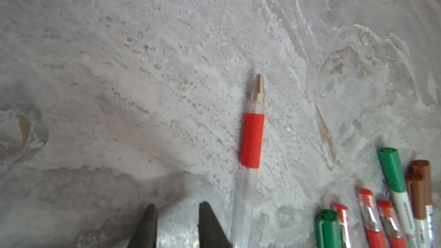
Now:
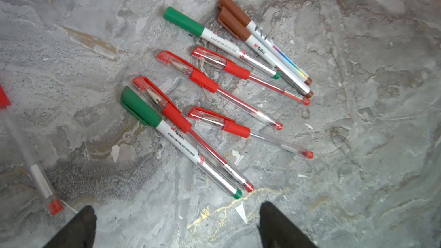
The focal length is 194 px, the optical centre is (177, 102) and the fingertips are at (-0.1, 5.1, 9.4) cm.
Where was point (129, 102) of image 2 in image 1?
[329, 235]
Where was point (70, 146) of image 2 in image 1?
[260, 242]
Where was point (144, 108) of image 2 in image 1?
out of view
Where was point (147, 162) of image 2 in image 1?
out of view
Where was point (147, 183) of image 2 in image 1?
out of view
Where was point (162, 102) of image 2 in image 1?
out of view
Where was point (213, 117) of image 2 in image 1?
out of view
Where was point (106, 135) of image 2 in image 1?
out of view
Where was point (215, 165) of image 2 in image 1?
out of view
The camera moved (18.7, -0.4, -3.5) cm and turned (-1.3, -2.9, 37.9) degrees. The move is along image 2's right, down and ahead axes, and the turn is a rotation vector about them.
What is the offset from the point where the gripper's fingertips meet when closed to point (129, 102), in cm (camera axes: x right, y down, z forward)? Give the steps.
Match in image 1: (329, 235)
Lens distortion: small
With the camera's turn undone = (329, 235) rotated by (1.3, 2.9, -37.9) degrees = (395, 107)
Shift in x = 395 - 129 = 266 px
Pixels from centre = 395 - 177 = 218 px
Depth = (focal length * move right - pixels from centre * move ahead) / shift = (194 * 18.7 - 218 * (-3.5)) / 266 = (3627.8 - (-763)) / 266 = 4390.8 / 266 = 16.5 cm
Right of the camera = (x - centre x) * depth / focal length = (129 - 177) * 16.5 / 194 = -4.1 cm
Down from the camera = (y - centre y) * depth / focal length = (102 - 102) * 16.5 / 194 = 0.0 cm
From the fingertips = (right, down, depth) - fingertips = (-4.1, 0.0, 16.5) - (-0.1, 5.1, 9.4) = (-4.0, -5.1, 7.1) cm
Between the fingers? no
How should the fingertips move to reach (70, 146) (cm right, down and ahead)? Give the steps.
Match in image 1: (260, 242)
Lens distortion: small
With the camera's turn undone = (260, 242) rotated by (1.3, 2.9, -37.9) degrees = (340, 155)
Shift in x = 340 - 70 = 270 px
Pixels from centre = 340 - 177 = 163 px
Depth = (focal length * move right - pixels from centre * move ahead) / shift = (194 * 18.7 - 163 * (-3.5)) / 270 = (3627.8 - (-570.5)) / 270 = 4198.3 / 270 = 15.5 cm
Right of the camera ~ -8.5 cm
Down from the camera ~ 3.3 cm
From the fingertips = (right, down, depth) - fingertips = (-8.5, 3.3, 15.5) - (-0.1, 5.1, 9.4) = (-8.4, -1.8, 6.1) cm
Between the fingers? no
